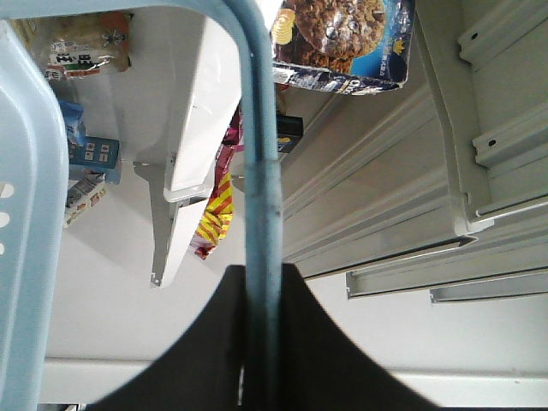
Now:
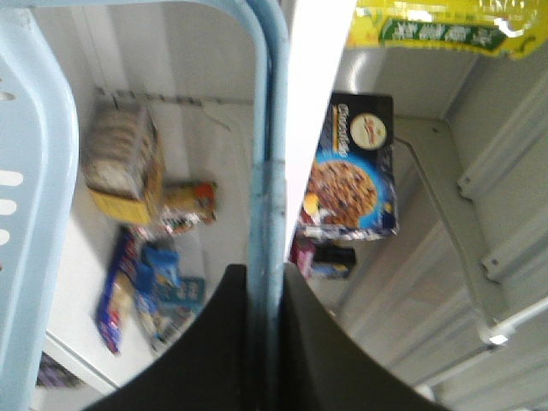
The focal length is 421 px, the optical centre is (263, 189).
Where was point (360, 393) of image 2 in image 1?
on the gripper
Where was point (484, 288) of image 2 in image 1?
[469, 173]
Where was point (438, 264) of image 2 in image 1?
[403, 142]
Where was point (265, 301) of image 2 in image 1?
moved
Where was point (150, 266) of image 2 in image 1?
hidden
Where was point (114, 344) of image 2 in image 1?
out of view
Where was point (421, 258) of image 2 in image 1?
[382, 134]
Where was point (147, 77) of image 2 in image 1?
out of view
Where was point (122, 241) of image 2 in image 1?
out of view
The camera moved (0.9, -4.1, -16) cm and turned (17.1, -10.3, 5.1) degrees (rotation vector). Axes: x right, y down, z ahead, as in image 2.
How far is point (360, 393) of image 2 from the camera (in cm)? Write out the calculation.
Match in image 1: it moves with the camera, so can't triangulate
Estimated depth ≈ 6.4 cm
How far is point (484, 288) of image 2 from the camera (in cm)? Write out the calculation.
Match in image 1: (469, 173)
Lens distortion: small
With the camera's turn undone = (469, 173) rotated by (-17.1, 10.3, -5.1) degrees = (585, 282)
Disparity in x = 585 - 484 = 101 px
Pixels from centre = 585 - 263 = 322 px
Depth = (focal length * move right - pixels from centre * move ahead) / disparity = (421 * 0.9 - 322 * (-16)) / 101 = (378.9 - (-5152)) / 101 = 5530.9 / 101 = 54.8 cm
